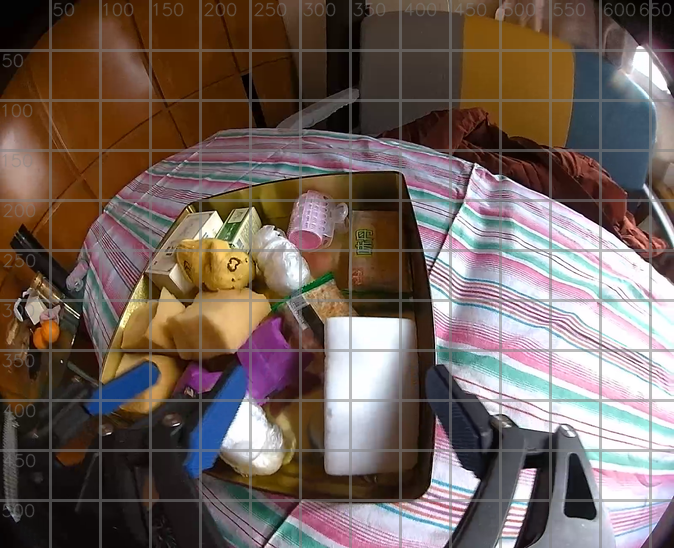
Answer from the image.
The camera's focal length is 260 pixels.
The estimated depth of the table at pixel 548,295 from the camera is eight inches.
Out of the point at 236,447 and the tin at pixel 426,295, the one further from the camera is the tin at pixel 426,295.
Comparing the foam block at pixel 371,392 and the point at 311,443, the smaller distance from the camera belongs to the foam block at pixel 371,392.
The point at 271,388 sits six inches from the camera.
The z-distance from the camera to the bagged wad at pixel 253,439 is five inches.
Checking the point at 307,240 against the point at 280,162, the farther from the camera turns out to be the point at 280,162.
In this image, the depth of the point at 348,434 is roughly five inches.
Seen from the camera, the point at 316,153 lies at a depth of sixteen inches.
